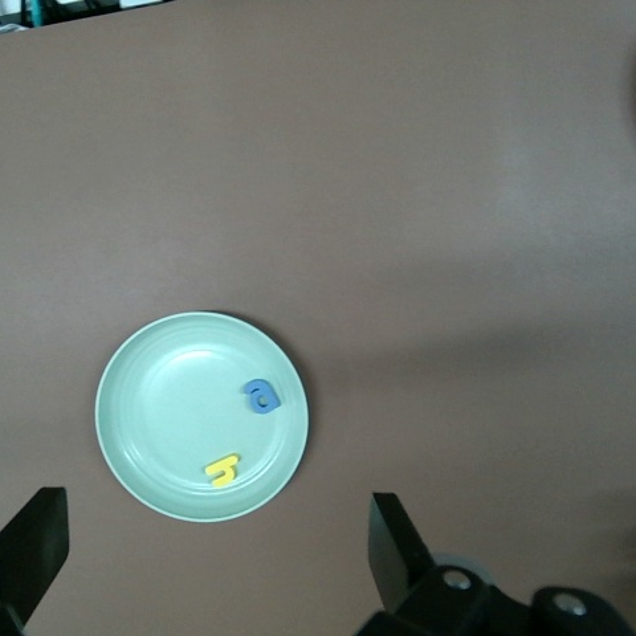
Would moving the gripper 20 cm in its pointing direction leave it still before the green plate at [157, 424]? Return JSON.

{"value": true}

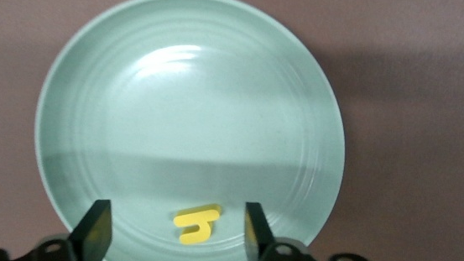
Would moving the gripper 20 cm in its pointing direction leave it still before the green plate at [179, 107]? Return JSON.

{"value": false}

